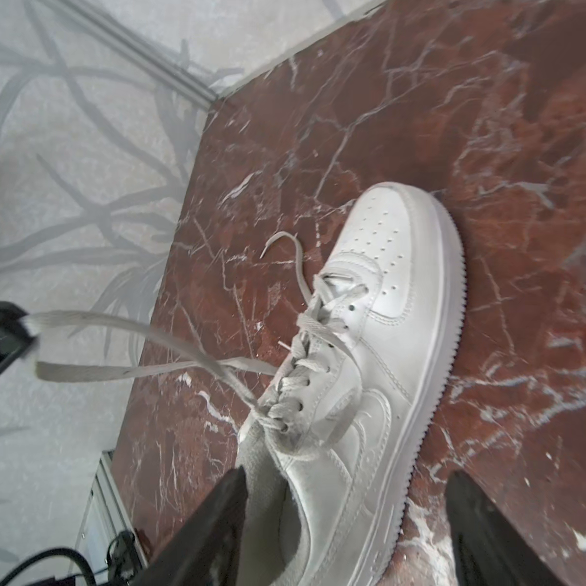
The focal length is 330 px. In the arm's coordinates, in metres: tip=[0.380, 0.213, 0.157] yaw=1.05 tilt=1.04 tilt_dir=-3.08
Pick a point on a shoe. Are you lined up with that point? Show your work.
Shoe: at (331, 434)
Going straight down, the gripper lands at: (504, 448)
Offset right in the image: about -0.065 m
Offset up in the image: about 0.009 m
Image right, in the arm's axes = (cos(yaw), sin(yaw)) = (cos(1.05), sin(1.05)) = (0.498, 0.867)
Image up, in the arm's axes = (-sin(yaw), cos(yaw)) = (-0.867, 0.498)
Move = offset right * image right + offset up * image up = -0.065 * (0.498, 0.867) + 0.009 * (-0.867, 0.498) = (-0.040, -0.052) m
Goal = tip + move = (0.380, 0.213) + (-0.040, -0.052) = (0.340, 0.161) m
Length of the move = sqrt((-0.040)^2 + (-0.052)^2) = 0.066 m
Lined up (within 0.02 m)? 0.066 >= 0.02, so no
